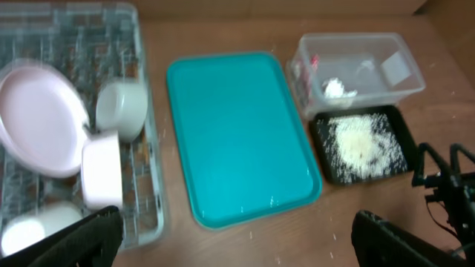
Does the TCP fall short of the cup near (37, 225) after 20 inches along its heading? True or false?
False.

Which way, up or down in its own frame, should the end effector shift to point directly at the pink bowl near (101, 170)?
down

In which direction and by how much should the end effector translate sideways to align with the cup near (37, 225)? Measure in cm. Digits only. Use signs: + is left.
28

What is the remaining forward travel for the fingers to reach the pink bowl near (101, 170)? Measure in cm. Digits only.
21

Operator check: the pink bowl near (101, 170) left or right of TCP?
left

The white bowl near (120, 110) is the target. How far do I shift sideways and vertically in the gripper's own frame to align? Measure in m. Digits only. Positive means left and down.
(0.21, 0.08)

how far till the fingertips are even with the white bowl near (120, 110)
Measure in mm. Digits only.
323

